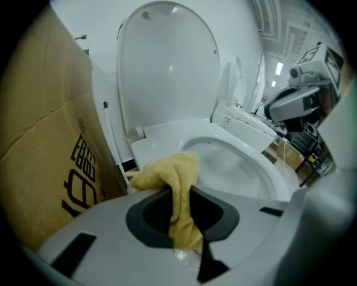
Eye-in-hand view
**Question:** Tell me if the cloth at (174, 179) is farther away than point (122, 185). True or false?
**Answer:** false

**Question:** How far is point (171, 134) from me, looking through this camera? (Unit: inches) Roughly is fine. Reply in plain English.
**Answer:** The distance between the lens and point (171, 134) is 9 in.

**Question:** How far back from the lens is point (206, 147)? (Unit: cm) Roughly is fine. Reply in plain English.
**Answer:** From the viewpoint of this photo, point (206, 147) is 37 cm away.

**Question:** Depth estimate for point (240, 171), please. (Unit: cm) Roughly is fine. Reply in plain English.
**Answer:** From the viewpoint of this photo, point (240, 171) is 28 cm away.

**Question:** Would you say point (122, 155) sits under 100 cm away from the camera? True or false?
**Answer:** true

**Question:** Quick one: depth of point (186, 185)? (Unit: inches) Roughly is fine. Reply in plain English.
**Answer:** The camera sees point (186, 185) at a depth of 4 in.

